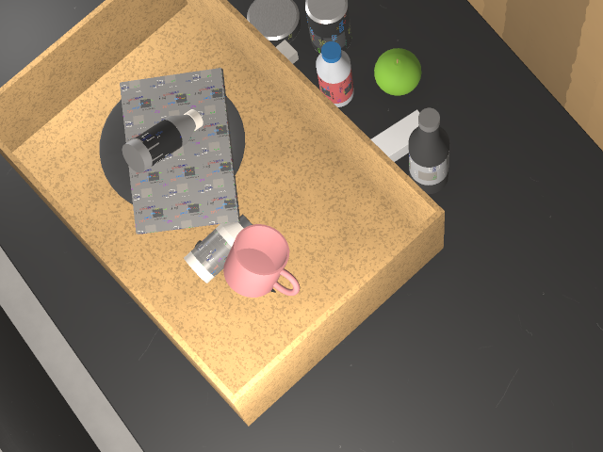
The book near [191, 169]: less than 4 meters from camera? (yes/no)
Yes
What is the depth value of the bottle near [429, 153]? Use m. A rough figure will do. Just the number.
2.0
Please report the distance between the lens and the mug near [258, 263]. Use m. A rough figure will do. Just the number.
2.1
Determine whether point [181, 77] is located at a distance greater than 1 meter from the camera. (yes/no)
Yes
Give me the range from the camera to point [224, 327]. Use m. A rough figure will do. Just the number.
2.1
